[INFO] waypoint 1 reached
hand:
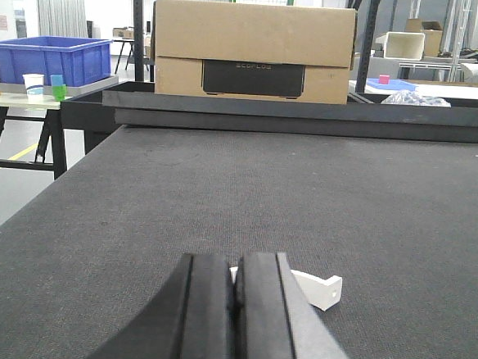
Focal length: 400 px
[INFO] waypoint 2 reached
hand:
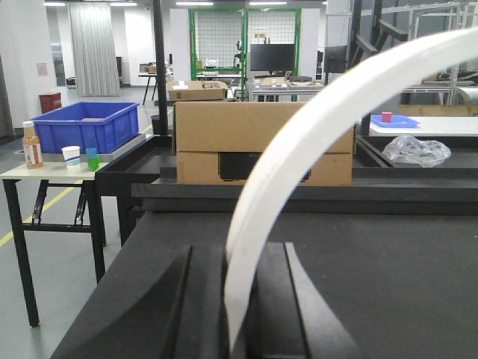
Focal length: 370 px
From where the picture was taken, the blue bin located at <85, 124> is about 1450 mm away.
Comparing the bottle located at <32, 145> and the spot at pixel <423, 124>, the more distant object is the spot at pixel <423, 124>.
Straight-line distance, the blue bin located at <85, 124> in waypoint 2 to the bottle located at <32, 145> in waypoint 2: 206 mm.
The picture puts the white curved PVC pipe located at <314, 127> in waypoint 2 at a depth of 76 mm.
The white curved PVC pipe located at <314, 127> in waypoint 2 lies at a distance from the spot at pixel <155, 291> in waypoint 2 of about 50 mm.
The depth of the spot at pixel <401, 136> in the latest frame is 1740 mm.
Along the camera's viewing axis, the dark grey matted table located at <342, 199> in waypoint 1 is 607 mm out.
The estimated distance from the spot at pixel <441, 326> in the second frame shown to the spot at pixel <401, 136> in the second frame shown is 1312 mm.
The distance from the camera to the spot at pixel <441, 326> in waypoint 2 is 576 mm.
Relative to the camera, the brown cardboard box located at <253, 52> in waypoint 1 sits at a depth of 918 mm.
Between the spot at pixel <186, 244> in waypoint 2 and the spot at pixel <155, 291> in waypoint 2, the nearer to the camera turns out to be the spot at pixel <155, 291> in waypoint 2.
